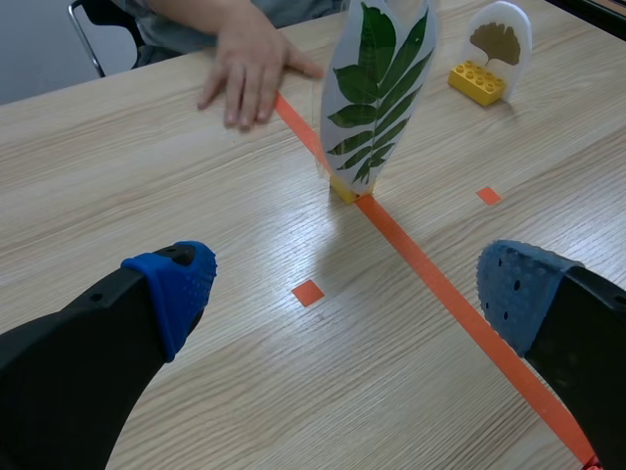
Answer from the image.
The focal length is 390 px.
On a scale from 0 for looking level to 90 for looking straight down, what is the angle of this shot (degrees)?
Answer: 55
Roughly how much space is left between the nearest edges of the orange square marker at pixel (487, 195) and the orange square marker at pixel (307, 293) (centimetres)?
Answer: 20
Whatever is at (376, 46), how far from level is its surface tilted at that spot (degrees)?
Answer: 89
